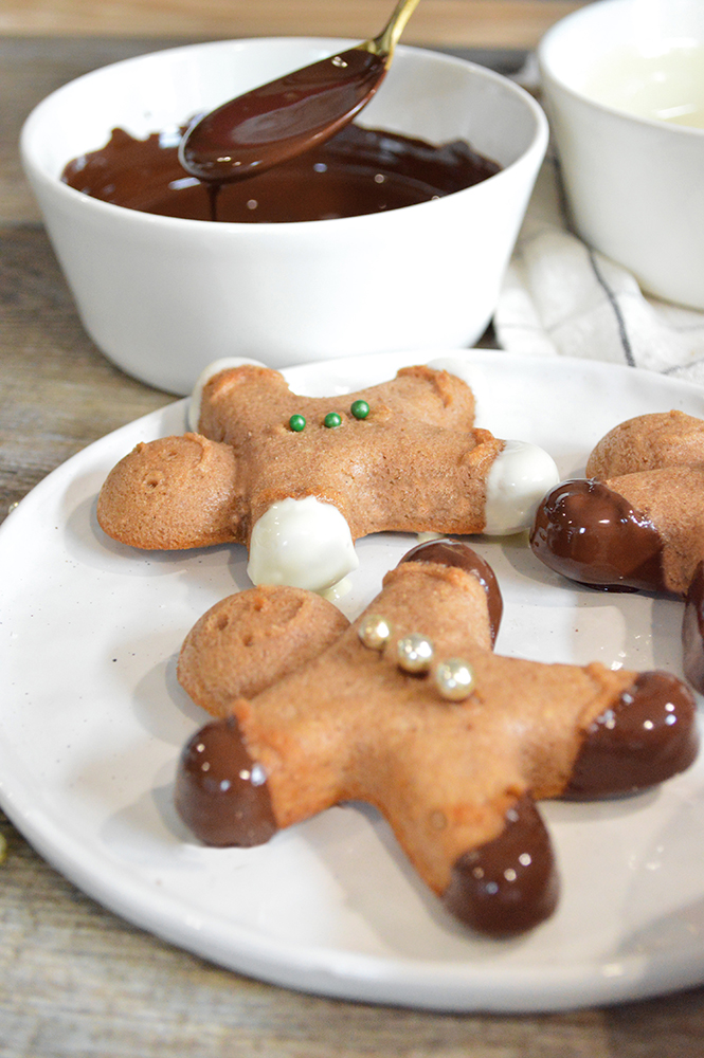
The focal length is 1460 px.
Which lies at the greater depth: the gingerbread man cookie at <421, 731> or the white ceramic bowl at <301, 262>?
It would be the white ceramic bowl.

Do you know how wide the gingerbread man cookie at <421, 731> is? A rough figure will do.
Roughly 6cm.

Along its longest axis, how long is the melted dark chocolate at <284, 185>? A rough figure will do.
Somewhere around 12cm.

What is the longest measurement of the gingerbread man cookie at <421, 731>? A rough figure will do.
It's 9cm long.

